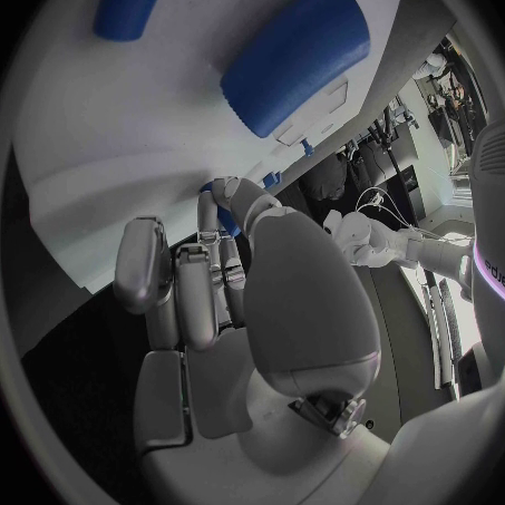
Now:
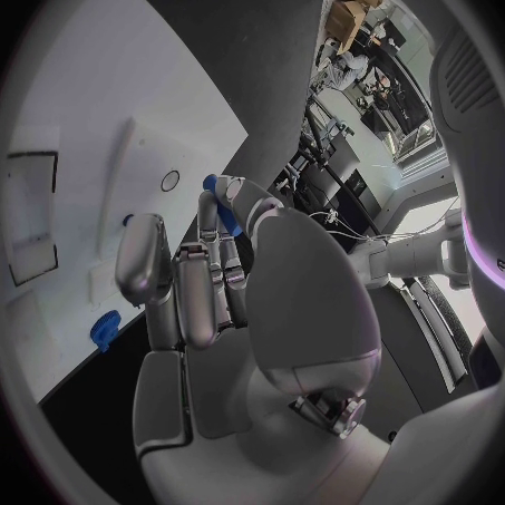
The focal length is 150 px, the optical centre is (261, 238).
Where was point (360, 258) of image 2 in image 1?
[402, 237]
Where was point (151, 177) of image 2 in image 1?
[324, 121]
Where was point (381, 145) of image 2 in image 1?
[442, 152]
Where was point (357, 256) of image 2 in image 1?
[400, 235]
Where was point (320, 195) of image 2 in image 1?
[375, 173]
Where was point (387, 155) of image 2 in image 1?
[445, 165]
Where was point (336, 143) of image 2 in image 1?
[399, 130]
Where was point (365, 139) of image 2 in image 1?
[427, 138]
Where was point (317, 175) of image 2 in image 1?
[374, 154]
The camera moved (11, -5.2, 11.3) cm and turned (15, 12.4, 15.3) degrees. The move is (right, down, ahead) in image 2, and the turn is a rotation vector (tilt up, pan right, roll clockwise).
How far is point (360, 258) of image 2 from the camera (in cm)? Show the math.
In image 1: (402, 237)
Lens distortion: too large to triangulate
Depth by eye ≈ 36.5 cm
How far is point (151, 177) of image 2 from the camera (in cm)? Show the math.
In image 1: (324, 121)
Lens distortion: too large to triangulate
Depth by eye ≈ 10.5 cm
